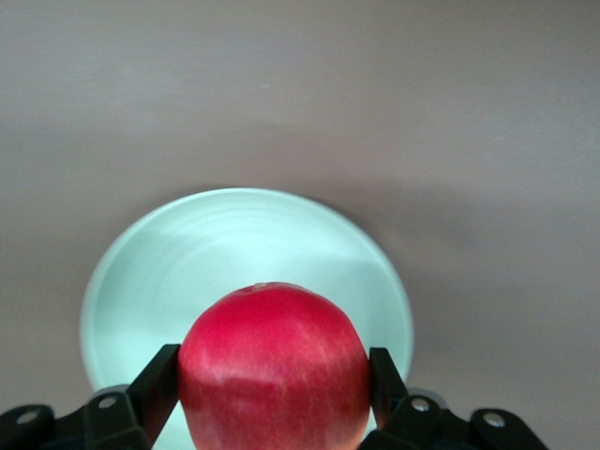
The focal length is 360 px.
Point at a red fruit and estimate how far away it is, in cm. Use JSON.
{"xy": [274, 367], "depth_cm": 12.2}
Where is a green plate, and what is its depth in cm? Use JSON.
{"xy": [245, 235], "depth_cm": 25.3}
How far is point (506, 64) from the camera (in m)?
0.237
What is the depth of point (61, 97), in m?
0.240
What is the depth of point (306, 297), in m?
0.143
